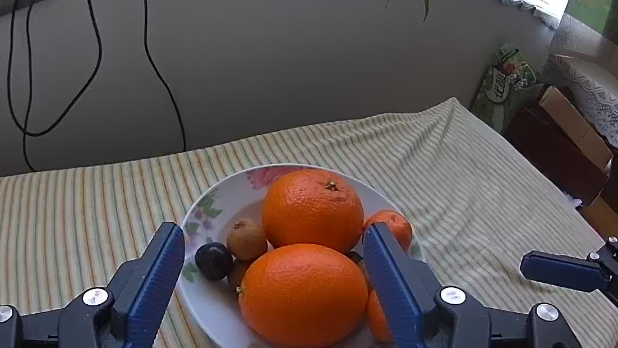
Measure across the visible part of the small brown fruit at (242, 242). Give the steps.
True size ~ 2.5 cm
Edges: (230, 250), (262, 229)
Size in the image = sqrt((262 - 230)**2 + (250 - 229)**2) = 38 px
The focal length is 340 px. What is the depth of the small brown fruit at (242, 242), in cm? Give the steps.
Distance = focal length * true size / size in the image = 340 * 2.5 / 38 = 22.4 cm
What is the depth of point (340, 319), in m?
0.166
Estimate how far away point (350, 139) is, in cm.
38.4
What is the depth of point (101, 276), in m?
0.213
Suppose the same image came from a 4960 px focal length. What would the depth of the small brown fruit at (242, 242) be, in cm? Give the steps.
Distance = focal length * true size / size in the image = 4960 * 2.5 / 38 = 326.3 cm
